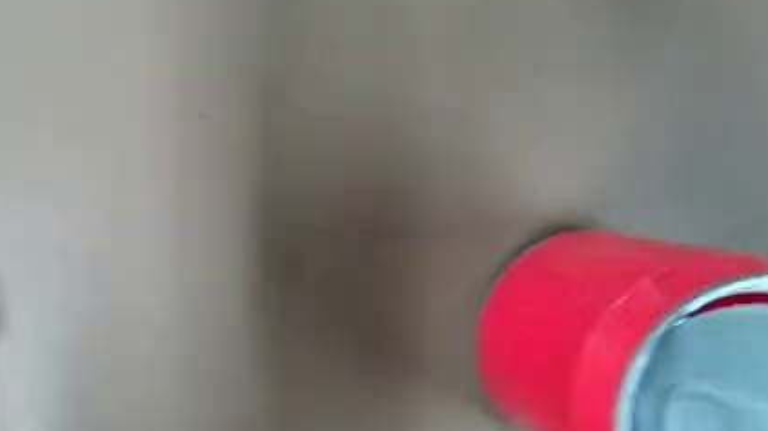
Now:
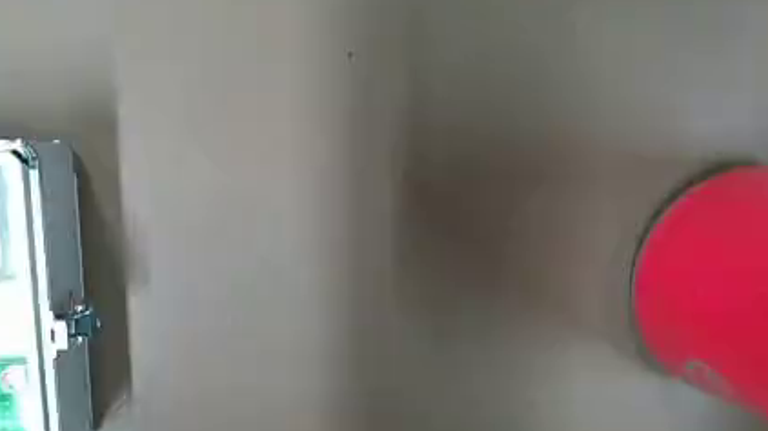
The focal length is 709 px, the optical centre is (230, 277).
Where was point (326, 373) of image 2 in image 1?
[182, 423]
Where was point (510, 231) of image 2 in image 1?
[358, 287]
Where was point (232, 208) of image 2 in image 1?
[89, 260]
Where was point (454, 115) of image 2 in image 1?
[302, 175]
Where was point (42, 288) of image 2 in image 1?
out of view
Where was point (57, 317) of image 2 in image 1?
out of view
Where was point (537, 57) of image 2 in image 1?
[380, 122]
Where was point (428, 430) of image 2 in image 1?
out of view
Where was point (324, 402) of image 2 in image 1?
out of view
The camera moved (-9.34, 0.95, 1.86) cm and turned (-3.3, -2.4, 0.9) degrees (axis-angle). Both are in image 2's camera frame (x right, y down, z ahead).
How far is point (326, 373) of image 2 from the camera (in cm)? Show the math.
In image 1: (182, 423)
Lens distortion: small
Corrected for the turn = (182, 423) rotated by (3.3, 2.4, -0.9) degrees = (214, 381)
Shift in x = 214 − 326 = -112 px
Pixels from centre = 214 − 230 = -16 px
Depth = (focal length × move right − pixels from centre × move ahead) ÷ shift = (709 × (-9.34) − (-16) × 1.86) ÷ (-112) = (-6622.06 − (-29.76)) ÷ (-112) = -6592.3 ÷ (-112) = 58.9 cm
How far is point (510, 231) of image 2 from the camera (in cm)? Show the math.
In image 1: (358, 287)
Lens distortion: small
Corrected for the turn = (358, 287) rotated by (3.3, 2.4, -0.9) degrees = (389, 244)
Shift in x = 389 − 510 = -121 px
Pixels from centre = 389 − 230 = 159 px
Depth = (focal length × move right − pixels from centre × move ahead) ÷ shift = (709 × (-9.34) − 159 × 1.86) ÷ (-121) = (-6622.06 − 295.74) ÷ (-121) = -6917.8 ÷ (-121) = 57.2 cm
